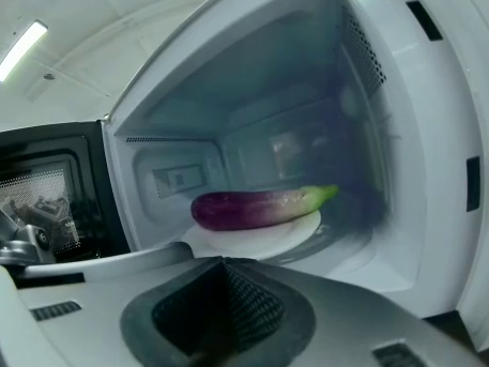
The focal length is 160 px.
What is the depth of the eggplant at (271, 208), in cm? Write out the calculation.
Actual size ≈ 13.7 cm
Endpoints: (192, 213), (321, 205)
Size in pixels = √((321 - 192)² + (213 - 205)²) = 129 px
Depth = focal length · actual size / size in pixels = 160 · 13.7 / 129 = 17.0 cm
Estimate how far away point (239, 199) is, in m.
0.162
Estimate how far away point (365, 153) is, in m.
0.131
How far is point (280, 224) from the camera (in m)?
0.151
